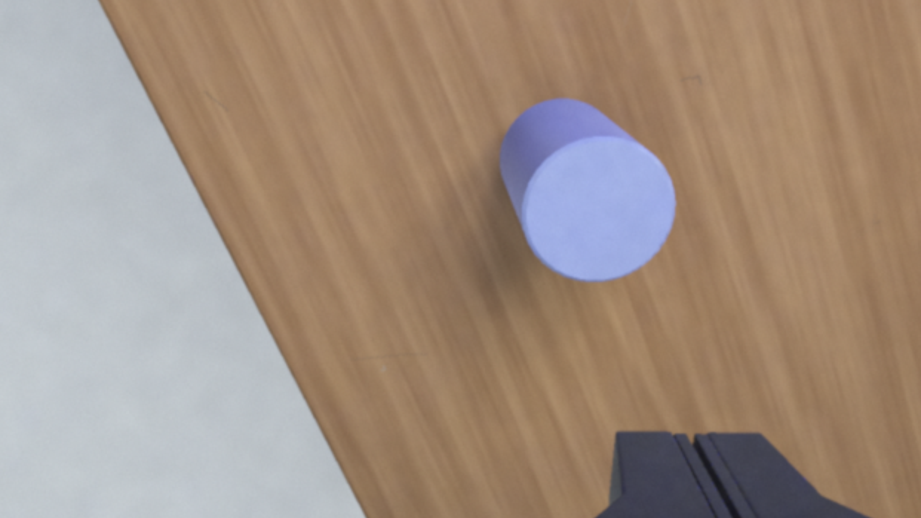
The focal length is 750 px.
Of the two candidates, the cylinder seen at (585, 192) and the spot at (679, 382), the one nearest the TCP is the cylinder seen at (585, 192).
